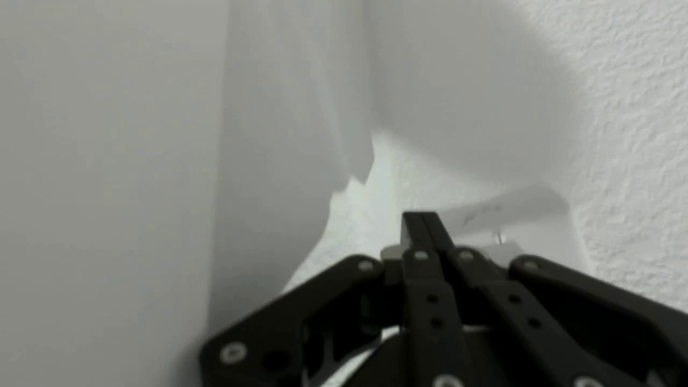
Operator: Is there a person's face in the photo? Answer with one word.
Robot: No
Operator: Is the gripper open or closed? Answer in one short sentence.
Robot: The gripper is closed.
Operator: Estimate how far the point at 545,236 lies from the spot at 521,296 in the physical scene. Reply in plain English.
Robot: Going straight from the spot at 521,296 to the point at 545,236 covers 0.112 metres.
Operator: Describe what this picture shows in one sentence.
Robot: A black gripper points toward a textured white wall with a pale plate-like object on it, while a white sheet with a torn-looking edge hangs on the left.
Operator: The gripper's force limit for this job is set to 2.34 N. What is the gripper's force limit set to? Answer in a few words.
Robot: 2.34 N
